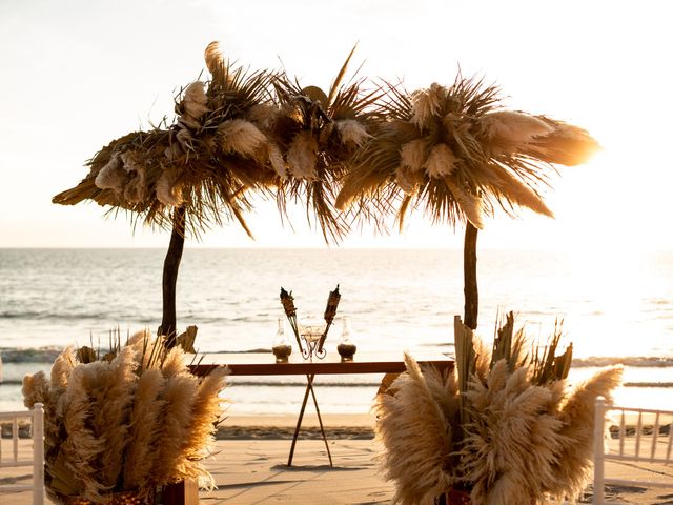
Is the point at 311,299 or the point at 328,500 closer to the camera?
the point at 328,500

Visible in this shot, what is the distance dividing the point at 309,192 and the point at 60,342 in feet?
52.5

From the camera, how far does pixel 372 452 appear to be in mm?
6605

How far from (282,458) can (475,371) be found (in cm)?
288

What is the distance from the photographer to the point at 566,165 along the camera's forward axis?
516cm

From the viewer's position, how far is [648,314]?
27406mm

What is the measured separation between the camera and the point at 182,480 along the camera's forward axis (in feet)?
13.6

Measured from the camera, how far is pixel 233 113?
535cm

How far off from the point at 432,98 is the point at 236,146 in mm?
1182

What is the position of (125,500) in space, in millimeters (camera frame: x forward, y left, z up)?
(3834, 940, -1104)

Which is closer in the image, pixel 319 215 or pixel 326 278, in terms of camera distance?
pixel 319 215

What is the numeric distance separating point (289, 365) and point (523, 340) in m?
1.53

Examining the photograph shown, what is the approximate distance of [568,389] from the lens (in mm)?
3758

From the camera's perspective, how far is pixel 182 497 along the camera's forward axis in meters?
4.37

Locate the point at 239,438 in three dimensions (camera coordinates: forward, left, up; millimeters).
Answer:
(7633, 863, -1647)

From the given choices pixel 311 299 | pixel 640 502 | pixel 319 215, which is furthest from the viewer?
pixel 311 299

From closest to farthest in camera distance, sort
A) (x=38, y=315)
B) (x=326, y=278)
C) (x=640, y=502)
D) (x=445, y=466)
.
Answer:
(x=445, y=466)
(x=640, y=502)
(x=38, y=315)
(x=326, y=278)

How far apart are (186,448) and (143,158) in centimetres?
199

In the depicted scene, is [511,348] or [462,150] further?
[462,150]

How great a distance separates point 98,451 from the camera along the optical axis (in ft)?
12.1

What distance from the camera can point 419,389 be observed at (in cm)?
388

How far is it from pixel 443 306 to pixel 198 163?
24.7 meters

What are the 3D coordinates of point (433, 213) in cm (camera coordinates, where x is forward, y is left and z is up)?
(530, -60, 24)
